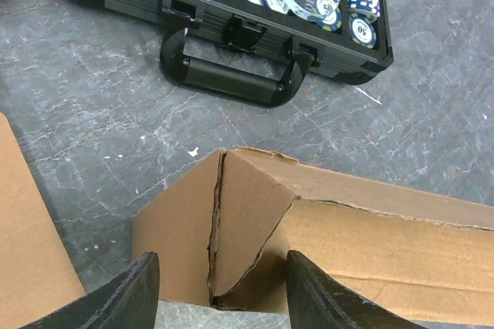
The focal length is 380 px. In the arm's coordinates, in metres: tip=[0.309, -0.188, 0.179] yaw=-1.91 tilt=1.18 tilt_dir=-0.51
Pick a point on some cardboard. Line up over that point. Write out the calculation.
Cardboard: pixel (456, 261)
Spot straight below the gripper: (214, 263)
Error right in the image ~ 0.119 m
Error up in the image ~ 0.004 m
Image right, in the arm's axes = (cos(yaw), sin(yaw)) = (cos(-1.91), sin(-1.91)) = (-0.333, -0.943)
Image up, in the arm's axes = (-sin(yaw), cos(yaw)) = (0.943, -0.333)
Move = error right * image right + error up * image up = 0.119 * (-0.333, -0.943) + 0.004 * (0.943, -0.333) = (-0.036, -0.114) m
Goal = tip + move = (0.309, -0.188) + (-0.036, -0.114) = (0.273, -0.302) m
Distance to move = sqrt((-0.036)**2 + (-0.114)**2) = 0.120 m
Lined up before the move (within 0.02 m)? 0.120 >= 0.02, so no
